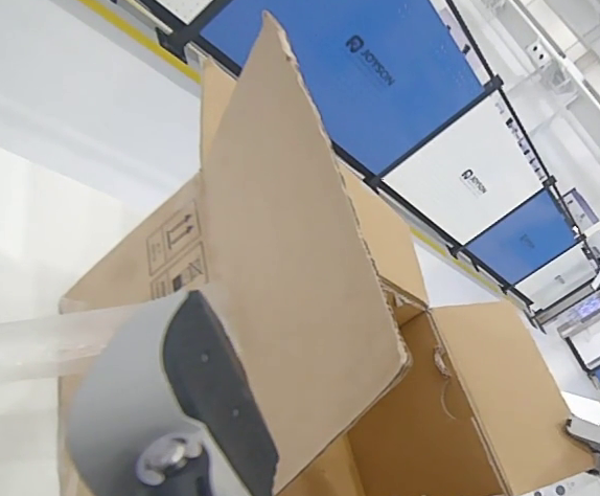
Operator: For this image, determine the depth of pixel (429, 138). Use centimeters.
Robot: 319.9
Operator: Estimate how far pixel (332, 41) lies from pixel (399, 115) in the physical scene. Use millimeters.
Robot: 621
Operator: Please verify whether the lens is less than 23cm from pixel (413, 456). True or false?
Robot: False.
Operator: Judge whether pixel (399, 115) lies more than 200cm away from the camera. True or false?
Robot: True.
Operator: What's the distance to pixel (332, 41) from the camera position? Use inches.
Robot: 103.5
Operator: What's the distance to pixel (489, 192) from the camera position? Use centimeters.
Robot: 366.7
